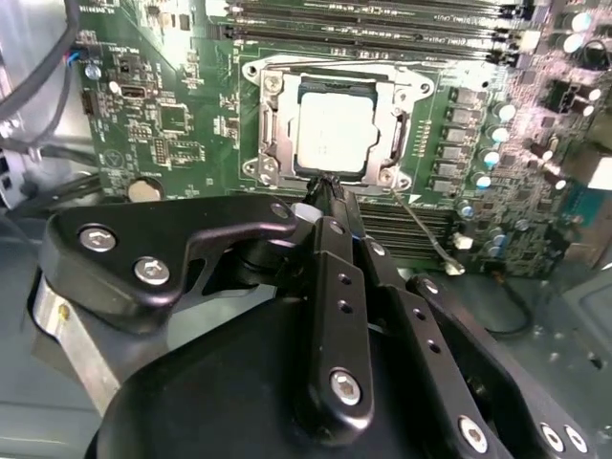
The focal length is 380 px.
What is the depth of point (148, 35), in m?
0.199
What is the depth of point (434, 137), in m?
0.220
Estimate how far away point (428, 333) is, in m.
0.090
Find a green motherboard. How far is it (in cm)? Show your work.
Pixel: (177, 86)
Endpoints: (94, 138), (584, 138)
Span in the image = 584 - 94 = 490 px
Physical span ≈ 29.0 cm
Depth = focal length × physical span / span in the image = 380 × 29.0 / 490 = 22.5 cm
